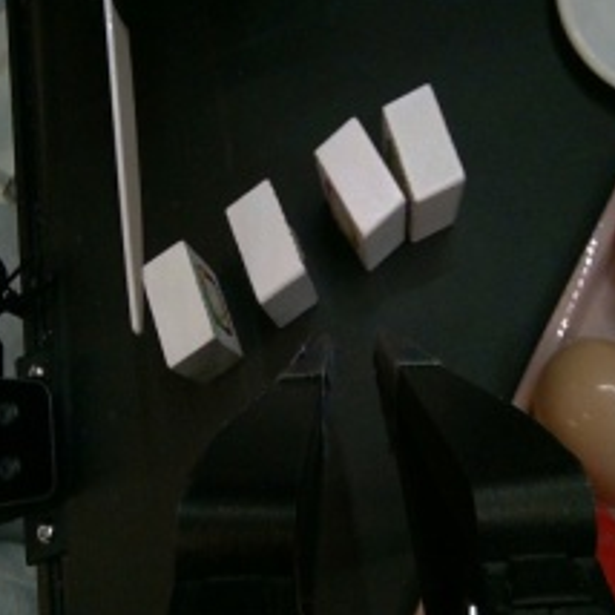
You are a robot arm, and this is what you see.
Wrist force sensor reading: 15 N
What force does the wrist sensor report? The wrist sensor reports a force of 15 N.
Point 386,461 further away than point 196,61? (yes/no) no
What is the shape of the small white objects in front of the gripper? They are rectangular blocks.
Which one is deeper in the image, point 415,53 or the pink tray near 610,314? point 415,53
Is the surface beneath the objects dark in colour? Yes, it is.
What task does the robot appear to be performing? The gripper appears to be approaching small objects on a table, possibly to pick one up.
